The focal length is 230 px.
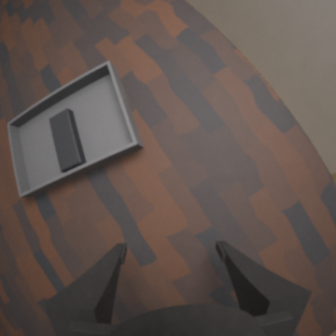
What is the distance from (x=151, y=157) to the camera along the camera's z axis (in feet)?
0.692

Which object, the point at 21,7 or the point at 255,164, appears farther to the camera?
the point at 21,7

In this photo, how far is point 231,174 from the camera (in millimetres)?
197

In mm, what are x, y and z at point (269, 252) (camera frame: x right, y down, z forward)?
(91, 75, 185)

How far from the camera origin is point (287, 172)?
188 millimetres

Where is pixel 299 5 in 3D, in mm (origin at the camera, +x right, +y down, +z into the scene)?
(306, -373, 379)

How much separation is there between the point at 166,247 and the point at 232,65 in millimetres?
182

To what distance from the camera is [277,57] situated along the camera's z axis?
0.624 metres

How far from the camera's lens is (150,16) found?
0.225 m

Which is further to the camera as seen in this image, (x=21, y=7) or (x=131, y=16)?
(x=21, y=7)

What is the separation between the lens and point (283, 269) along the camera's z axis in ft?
0.591

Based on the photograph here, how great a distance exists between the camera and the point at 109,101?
220 mm

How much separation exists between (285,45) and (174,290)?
0.673 m

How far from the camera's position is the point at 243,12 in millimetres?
606

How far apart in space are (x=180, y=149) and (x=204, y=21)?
0.143m

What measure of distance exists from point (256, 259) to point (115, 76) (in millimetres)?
216

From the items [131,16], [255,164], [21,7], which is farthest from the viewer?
[21,7]

